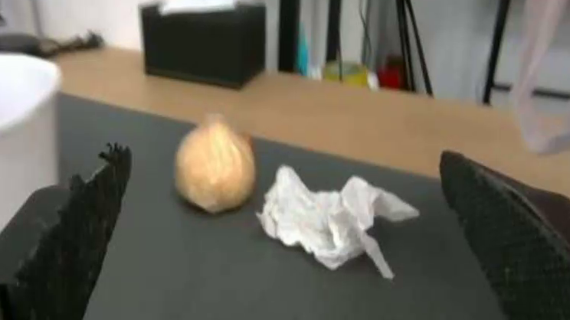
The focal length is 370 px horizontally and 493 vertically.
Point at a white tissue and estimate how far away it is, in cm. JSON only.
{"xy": [211, 1], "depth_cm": 65.6}
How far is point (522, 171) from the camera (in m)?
0.439
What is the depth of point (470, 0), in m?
2.405
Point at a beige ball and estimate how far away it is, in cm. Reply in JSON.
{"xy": [214, 168], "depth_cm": 34.1}
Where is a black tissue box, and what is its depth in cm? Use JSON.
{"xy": [216, 47], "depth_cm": 65.8}
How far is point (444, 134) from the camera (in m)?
0.508
